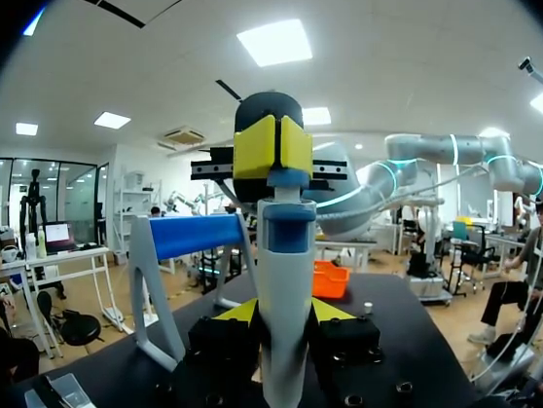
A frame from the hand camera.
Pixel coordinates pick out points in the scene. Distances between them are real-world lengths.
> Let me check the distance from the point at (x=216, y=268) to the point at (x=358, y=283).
2.37m
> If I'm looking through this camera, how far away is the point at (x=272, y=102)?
0.19m
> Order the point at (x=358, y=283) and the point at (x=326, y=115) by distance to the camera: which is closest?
the point at (x=358, y=283)
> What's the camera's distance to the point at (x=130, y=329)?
1.27m
